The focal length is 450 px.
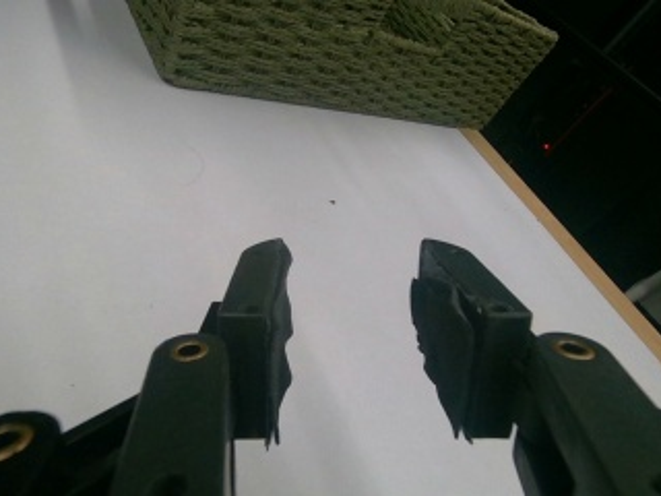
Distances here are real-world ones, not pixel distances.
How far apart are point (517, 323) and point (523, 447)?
0.063ft

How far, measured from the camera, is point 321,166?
1.074 ft

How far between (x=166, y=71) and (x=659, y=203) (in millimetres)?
1581

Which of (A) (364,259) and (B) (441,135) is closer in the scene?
(A) (364,259)

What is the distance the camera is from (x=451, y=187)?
0.40 metres

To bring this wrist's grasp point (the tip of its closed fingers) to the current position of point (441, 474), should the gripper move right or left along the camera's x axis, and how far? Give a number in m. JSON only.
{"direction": "right", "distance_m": 0.046}

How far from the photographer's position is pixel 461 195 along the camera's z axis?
0.40m

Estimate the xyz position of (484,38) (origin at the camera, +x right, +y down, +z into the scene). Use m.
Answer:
(0.139, -0.190, 0.410)

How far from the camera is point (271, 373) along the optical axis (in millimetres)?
75

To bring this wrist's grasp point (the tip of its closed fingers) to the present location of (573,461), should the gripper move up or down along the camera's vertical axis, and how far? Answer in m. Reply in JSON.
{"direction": "down", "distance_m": 0.020}

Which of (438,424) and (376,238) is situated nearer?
(438,424)

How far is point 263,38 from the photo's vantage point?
309mm

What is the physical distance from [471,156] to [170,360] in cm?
45.8

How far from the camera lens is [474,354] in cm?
7.5

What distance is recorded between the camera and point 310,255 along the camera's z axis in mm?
261

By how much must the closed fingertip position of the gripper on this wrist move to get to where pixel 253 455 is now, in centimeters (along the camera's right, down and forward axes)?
(-3.4, 7.4, 5.9)

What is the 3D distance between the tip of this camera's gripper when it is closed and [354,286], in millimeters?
150

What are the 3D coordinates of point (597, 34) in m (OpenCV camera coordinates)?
(0.908, -0.728, 1.552)

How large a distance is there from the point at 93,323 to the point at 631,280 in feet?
5.44

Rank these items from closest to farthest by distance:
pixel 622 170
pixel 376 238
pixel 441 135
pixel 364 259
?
pixel 364 259
pixel 376 238
pixel 441 135
pixel 622 170

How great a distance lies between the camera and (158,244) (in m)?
0.21

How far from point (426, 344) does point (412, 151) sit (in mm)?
340

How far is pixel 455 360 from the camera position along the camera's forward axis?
81mm

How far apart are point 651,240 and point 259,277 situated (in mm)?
1668

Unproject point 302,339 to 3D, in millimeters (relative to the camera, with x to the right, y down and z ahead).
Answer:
(-14, 45, 218)

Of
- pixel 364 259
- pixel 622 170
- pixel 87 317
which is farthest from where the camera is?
pixel 622 170
